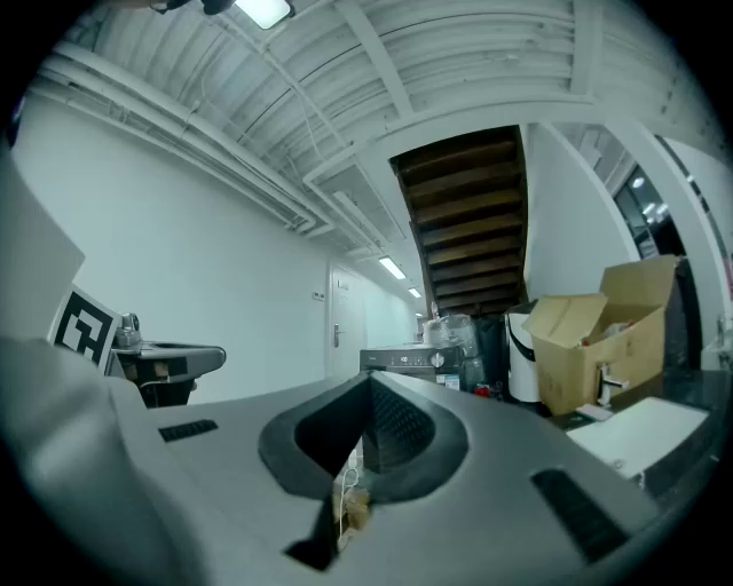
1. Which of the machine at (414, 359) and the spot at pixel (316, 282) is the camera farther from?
the spot at pixel (316, 282)
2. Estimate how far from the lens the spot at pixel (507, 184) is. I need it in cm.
127.0cm
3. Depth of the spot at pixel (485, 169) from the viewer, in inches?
49.1in
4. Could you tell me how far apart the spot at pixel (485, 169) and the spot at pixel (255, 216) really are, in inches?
91.4in
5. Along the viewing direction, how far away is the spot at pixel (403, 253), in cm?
333.3cm
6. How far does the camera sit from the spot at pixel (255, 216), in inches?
60.8in
